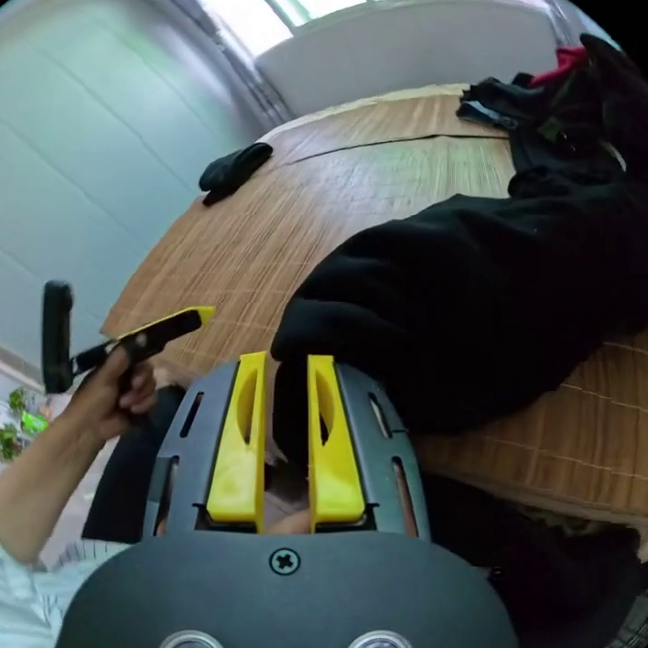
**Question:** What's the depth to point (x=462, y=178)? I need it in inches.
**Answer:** 16.6 inches.

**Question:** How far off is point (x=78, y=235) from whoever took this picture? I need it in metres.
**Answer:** 1.044 metres.

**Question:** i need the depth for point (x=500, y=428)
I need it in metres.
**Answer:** 0.186 metres.

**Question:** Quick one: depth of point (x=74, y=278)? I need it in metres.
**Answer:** 1.053 metres.

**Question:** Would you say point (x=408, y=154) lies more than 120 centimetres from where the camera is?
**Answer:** Nope.

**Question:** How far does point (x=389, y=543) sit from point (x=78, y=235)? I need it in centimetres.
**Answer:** 185.7 centimetres.

